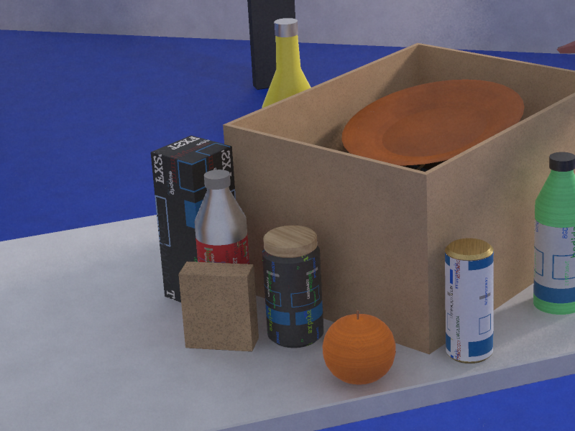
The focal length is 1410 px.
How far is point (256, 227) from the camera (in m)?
1.725
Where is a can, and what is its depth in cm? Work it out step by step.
Pixel: (469, 300)
Edge pixels: (469, 238), (469, 363)
Size in pixels = 363 - 238 = 125 px
Physical size ≈ 14.0 cm
Distance from the camera = focal length × physical size / size in pixels = 1410 × 14.0 / 125 = 157.9 cm
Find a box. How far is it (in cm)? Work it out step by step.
Pixel: (218, 306)
Edge pixels: (215, 263), (221, 349)
Size in pixels = √((221 - 215)² + (349 - 263)²) = 86 px
Physical size ≈ 10.2 cm
Distance from the camera = focal length × physical size / size in pixels = 1410 × 10.2 / 86 = 167.2 cm
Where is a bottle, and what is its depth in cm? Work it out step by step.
Pixel: (555, 238)
Edge pixels: (554, 153), (554, 313)
Size in pixels = 313 - 153 = 160 px
Physical size ≈ 19.4 cm
Distance from the camera = focal length × physical size / size in pixels = 1410 × 19.4 / 160 = 171.0 cm
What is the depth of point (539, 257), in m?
1.666
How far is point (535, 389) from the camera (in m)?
2.851
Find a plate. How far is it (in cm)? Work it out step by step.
Pixel: (432, 121)
Edge pixels: (342, 140), (523, 104)
Size in pixels = √((523 - 342)² + (140 - 104)²) = 185 px
Physical size ≈ 23.2 cm
Distance from the camera = focal length × physical size / size in pixels = 1410 × 23.2 / 185 = 176.8 cm
